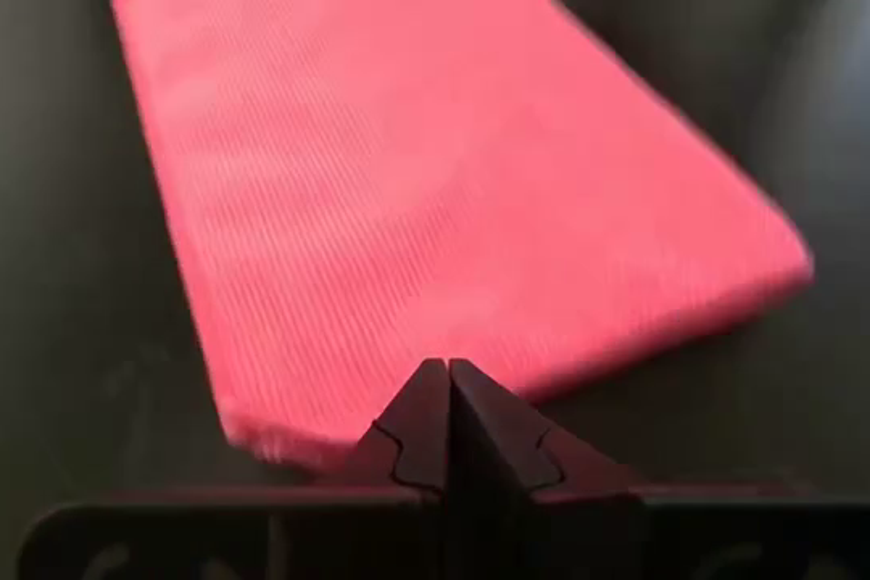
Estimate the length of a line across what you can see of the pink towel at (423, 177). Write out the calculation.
Physical size ≈ 14.5 cm
Opposite edges: (175, 244), (672, 111)
Apparent size = √((672 - 175)² + (244 - 111)²) = 514 px
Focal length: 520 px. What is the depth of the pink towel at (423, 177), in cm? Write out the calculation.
Depth = focal length × physical size / apparent size = 520 × 14.5 / 514 = 14.7 cm
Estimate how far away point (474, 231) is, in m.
0.135
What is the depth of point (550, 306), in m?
0.123
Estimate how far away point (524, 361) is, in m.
0.118
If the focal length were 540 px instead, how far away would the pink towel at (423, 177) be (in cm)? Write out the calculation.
Depth = focal length × physical size / apparent size = 540 × 14.5 / 514 = 15.2 cm
